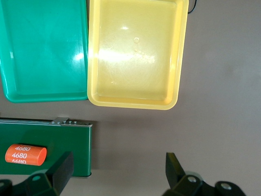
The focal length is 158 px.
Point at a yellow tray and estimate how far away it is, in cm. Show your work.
Position in the image: (134, 99)
Edges: (88, 53), (182, 55)
Apparent size = √((182 - 88)² + (55 - 53)²) = 94 px
Actual size ≈ 26.4 cm
Depth = focal length · actual size / apparent size = 158 · 26.4 / 94 = 44.4 cm
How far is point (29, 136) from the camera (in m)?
0.428
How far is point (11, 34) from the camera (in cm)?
44.4
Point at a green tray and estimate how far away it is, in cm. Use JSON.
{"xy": [40, 96], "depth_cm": 46.7}
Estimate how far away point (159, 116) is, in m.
0.504
